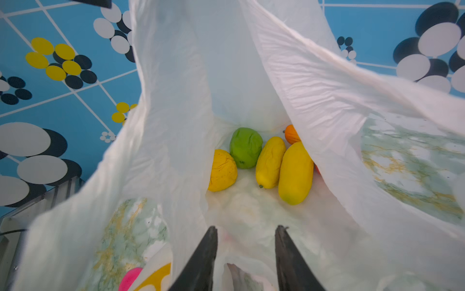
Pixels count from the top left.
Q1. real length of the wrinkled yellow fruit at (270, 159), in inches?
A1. 4.0 inches.

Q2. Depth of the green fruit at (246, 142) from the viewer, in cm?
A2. 31.0 centimeters.

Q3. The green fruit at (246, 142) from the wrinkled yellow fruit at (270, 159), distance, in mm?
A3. 56 millimeters.

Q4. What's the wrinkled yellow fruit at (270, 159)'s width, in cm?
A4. 4.1 centimeters.

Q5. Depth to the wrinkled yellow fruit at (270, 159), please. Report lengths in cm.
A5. 28.5 centimeters.

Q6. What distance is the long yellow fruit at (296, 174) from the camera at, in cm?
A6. 26.5 centimeters.

